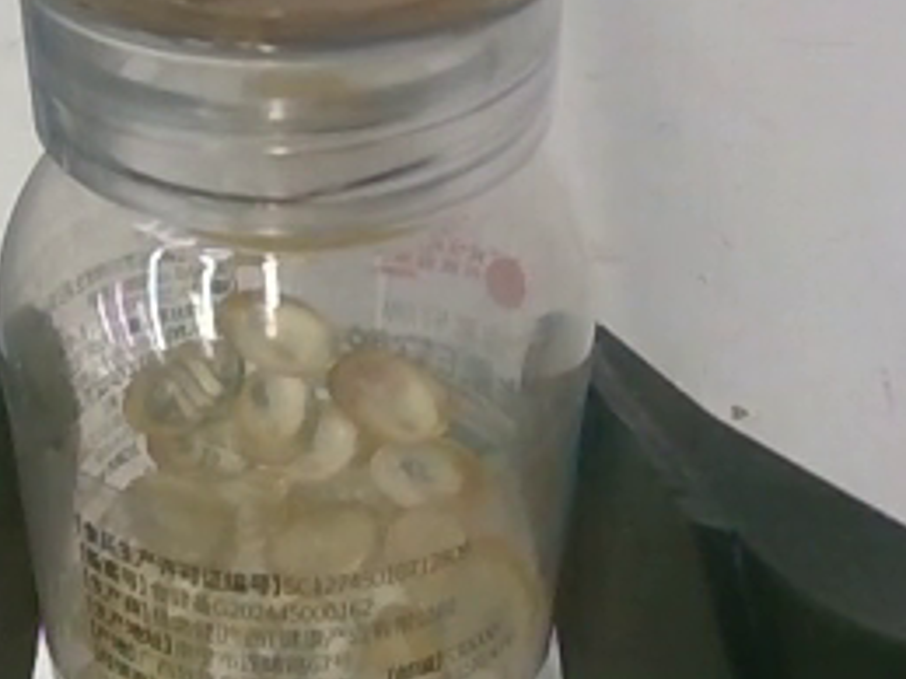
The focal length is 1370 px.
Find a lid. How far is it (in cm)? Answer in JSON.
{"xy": [285, 29], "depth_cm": 8.7}
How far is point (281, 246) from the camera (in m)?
0.096
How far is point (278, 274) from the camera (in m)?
0.097
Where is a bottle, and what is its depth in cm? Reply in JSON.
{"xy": [299, 323], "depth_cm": 9.8}
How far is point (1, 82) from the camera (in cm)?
39.3
